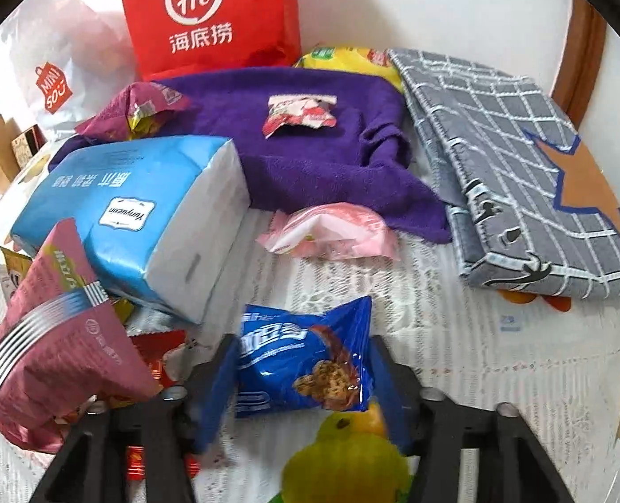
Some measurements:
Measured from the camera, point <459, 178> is 0.143 metres away.
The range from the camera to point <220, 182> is 0.127 metres.
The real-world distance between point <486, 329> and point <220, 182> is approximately 0.160 metres.
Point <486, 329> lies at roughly 0.123 metres from the camera.
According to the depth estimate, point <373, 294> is 0.138 metres from the camera.
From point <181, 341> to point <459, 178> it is 0.174 metres.
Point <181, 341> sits 0.110 metres from the camera.
